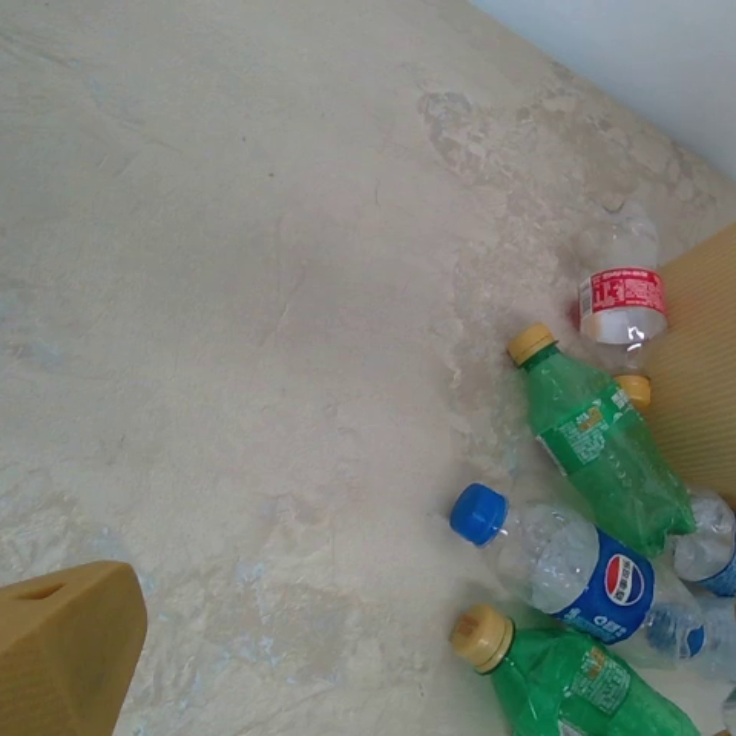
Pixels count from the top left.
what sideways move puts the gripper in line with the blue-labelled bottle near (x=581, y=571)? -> 3.1 inches right to line up with the blue-labelled bottle near (x=581, y=571).
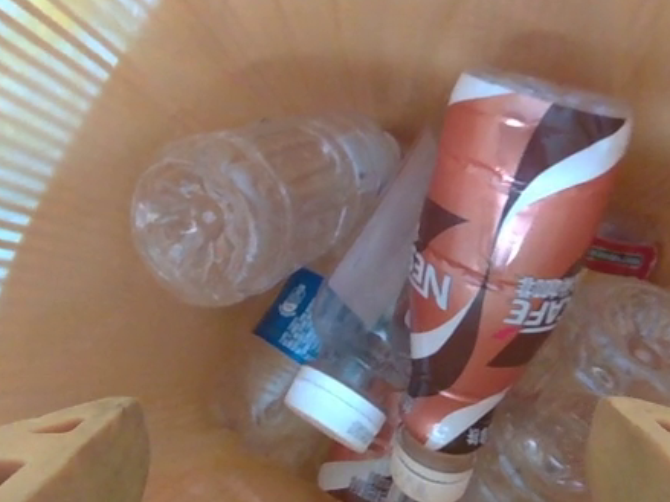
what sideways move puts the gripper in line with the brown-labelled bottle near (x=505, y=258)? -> 1.7 inches right to line up with the brown-labelled bottle near (x=505, y=258).
